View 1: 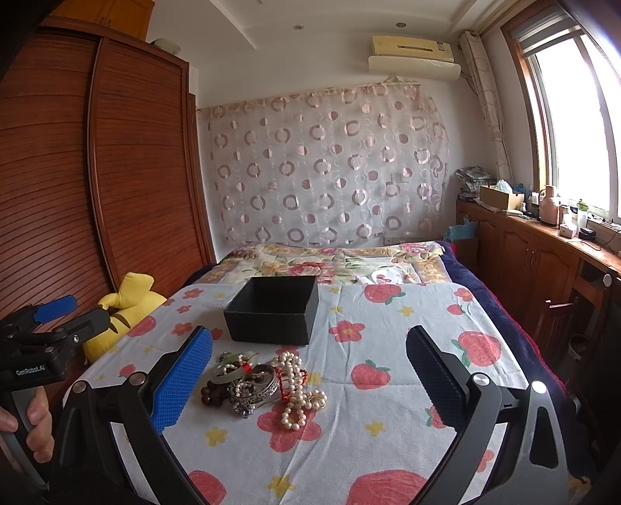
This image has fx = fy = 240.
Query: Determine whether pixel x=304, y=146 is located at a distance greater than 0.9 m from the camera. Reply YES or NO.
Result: YES
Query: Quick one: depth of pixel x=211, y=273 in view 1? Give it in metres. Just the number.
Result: 1.27
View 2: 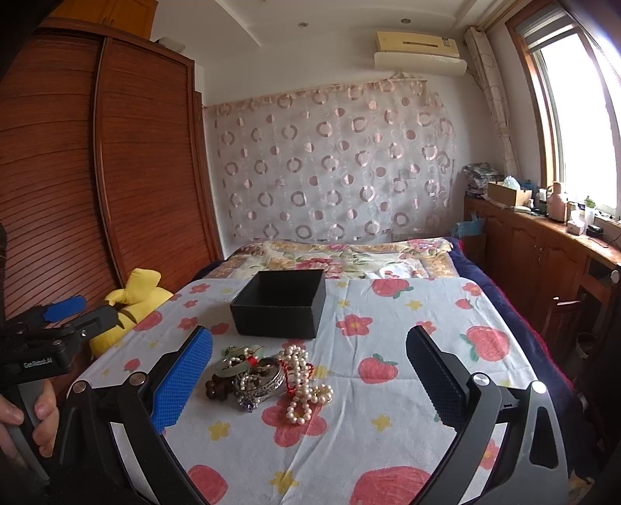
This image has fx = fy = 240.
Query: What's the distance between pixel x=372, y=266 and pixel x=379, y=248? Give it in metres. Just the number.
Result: 0.27
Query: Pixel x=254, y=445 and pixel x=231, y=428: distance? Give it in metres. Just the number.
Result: 0.03
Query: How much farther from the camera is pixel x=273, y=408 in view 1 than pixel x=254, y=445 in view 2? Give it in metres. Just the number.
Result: 0.05
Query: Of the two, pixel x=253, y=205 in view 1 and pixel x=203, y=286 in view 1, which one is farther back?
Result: pixel x=253, y=205 in view 1
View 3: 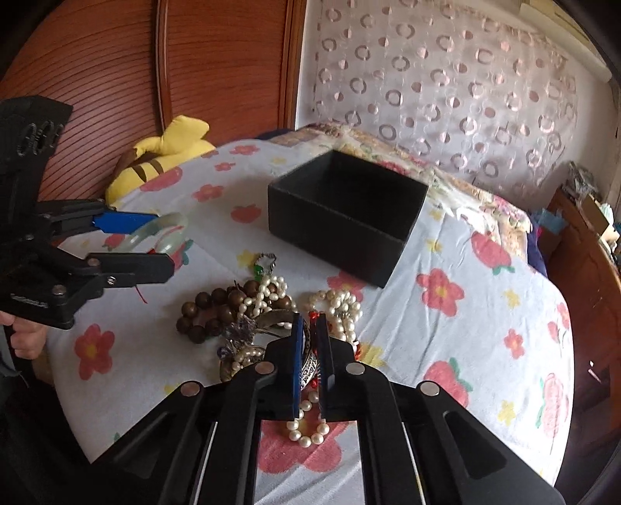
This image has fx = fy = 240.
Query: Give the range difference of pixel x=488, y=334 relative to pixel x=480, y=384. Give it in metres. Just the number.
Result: 0.03
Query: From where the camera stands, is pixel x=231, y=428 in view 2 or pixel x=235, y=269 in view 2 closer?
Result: pixel x=231, y=428 in view 2
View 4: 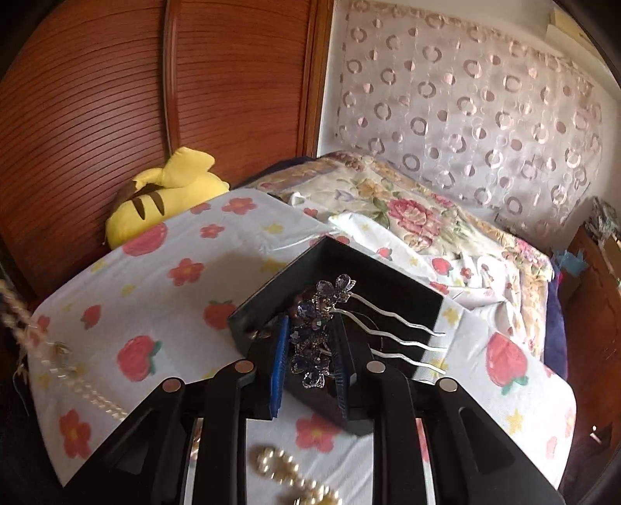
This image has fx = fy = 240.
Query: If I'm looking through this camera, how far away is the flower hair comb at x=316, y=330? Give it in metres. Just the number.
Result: 0.12
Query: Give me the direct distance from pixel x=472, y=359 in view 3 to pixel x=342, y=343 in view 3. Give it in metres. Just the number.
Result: 0.15
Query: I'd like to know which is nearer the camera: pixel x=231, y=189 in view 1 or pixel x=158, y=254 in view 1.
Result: pixel x=158, y=254 in view 1
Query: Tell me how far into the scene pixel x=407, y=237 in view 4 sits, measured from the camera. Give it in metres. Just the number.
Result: 0.80
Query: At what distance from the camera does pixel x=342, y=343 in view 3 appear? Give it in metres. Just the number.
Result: 0.10
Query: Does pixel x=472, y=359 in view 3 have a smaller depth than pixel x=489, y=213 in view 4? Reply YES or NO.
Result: YES
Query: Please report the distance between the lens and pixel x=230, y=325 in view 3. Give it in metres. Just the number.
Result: 0.15
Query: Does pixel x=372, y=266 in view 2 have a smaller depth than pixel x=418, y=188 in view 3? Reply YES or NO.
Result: NO
